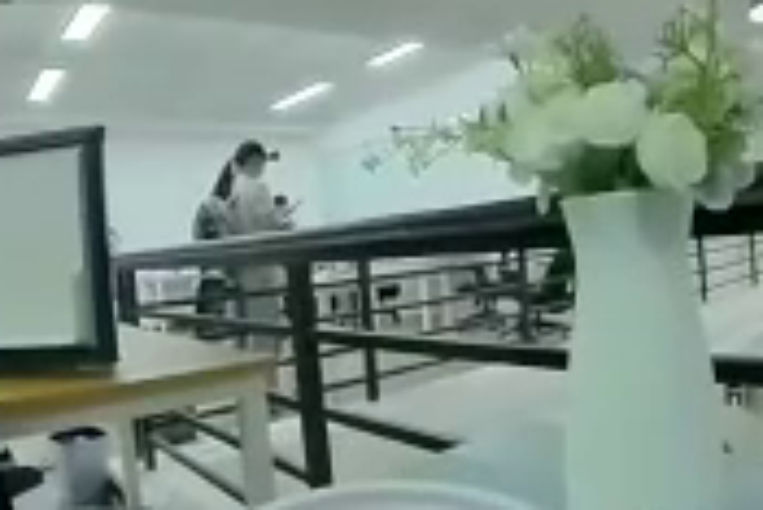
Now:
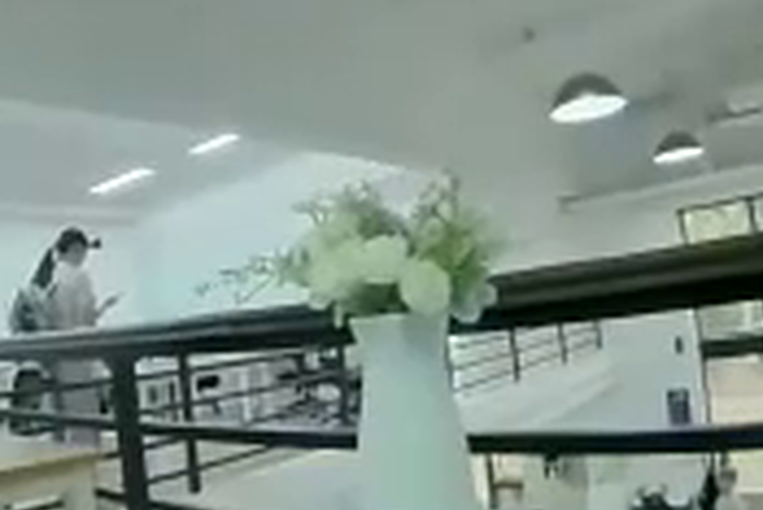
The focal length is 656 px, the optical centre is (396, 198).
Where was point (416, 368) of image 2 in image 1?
[651, 268]
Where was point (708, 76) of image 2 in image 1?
out of view
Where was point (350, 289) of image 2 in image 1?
[567, 156]
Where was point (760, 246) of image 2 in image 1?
out of view
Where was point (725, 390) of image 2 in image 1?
out of view
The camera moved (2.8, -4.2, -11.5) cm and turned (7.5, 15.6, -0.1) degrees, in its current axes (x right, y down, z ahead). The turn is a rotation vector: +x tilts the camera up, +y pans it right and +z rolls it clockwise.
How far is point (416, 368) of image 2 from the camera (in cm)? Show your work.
In image 1: (651, 268)
Lens distortion: too large to triangulate
Depth by eye ≈ 48.1 cm
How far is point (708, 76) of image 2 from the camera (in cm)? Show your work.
In image 1: out of view, so can't triangulate
Depth by eye ≈ 612.6 cm
